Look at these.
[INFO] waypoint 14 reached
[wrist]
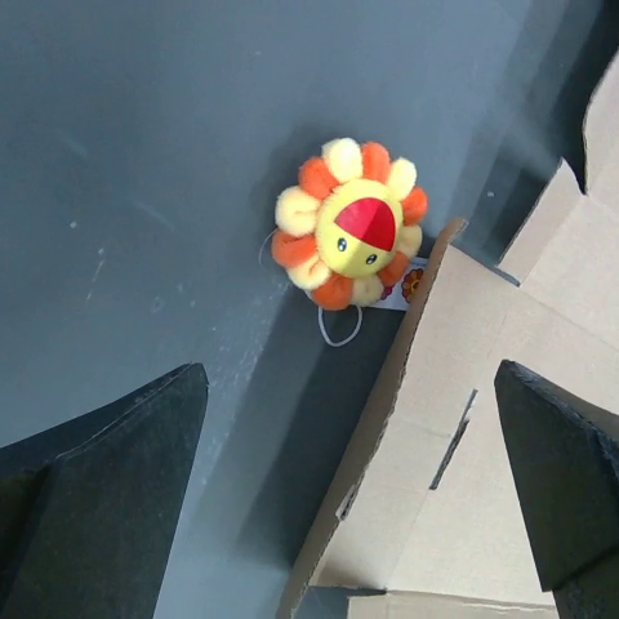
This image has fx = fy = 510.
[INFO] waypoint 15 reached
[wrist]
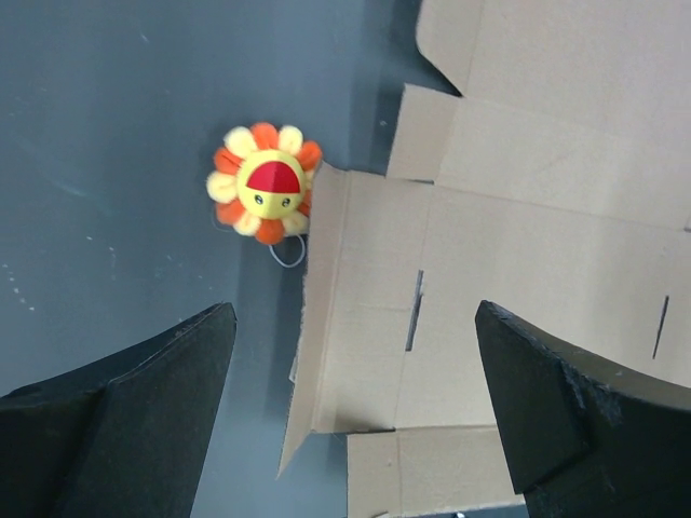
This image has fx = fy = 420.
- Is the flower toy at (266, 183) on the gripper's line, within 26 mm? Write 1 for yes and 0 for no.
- 0
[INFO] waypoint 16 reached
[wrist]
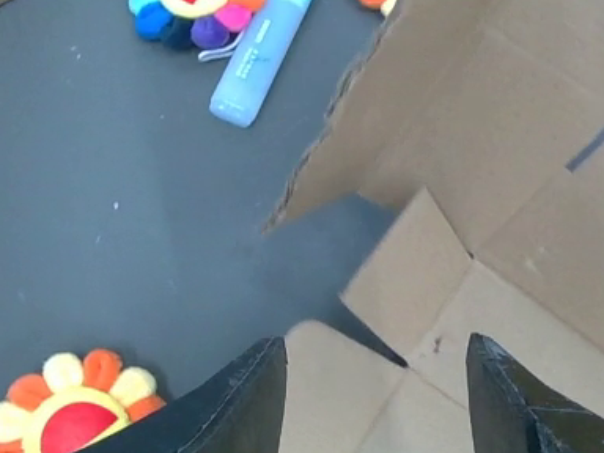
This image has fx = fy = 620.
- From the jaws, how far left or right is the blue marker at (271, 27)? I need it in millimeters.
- left 54 mm
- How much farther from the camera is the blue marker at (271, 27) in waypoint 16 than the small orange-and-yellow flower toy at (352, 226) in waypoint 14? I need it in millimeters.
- 119 mm
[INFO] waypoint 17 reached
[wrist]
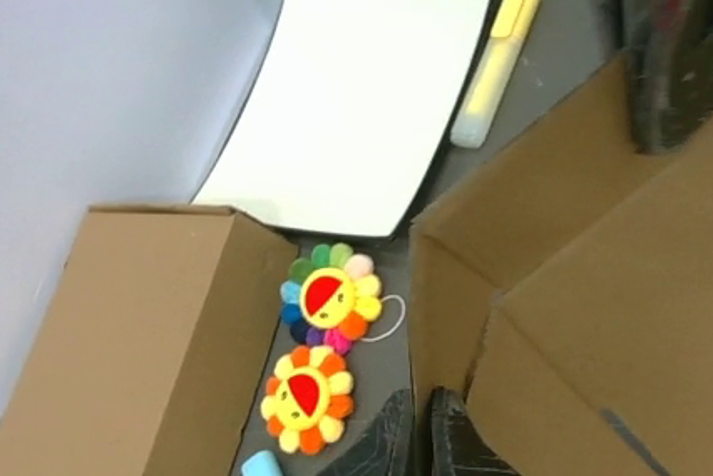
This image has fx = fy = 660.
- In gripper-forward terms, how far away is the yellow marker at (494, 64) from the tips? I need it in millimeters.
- 319 mm
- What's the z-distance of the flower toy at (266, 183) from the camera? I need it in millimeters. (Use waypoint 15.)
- 236 mm
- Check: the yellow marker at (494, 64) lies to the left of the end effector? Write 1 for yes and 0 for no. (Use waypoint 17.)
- 0
